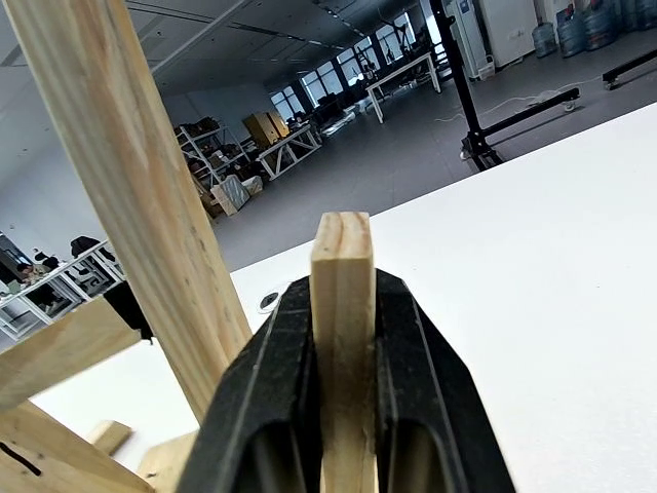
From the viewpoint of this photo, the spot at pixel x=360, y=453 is 72 mm away.
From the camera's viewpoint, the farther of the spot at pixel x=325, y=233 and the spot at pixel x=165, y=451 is the spot at pixel x=165, y=451.
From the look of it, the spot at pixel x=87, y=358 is 136 mm from the camera.
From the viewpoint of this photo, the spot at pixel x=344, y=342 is 64 mm away.
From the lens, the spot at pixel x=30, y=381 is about 137 mm away.
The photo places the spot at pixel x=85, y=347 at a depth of 135 mm.
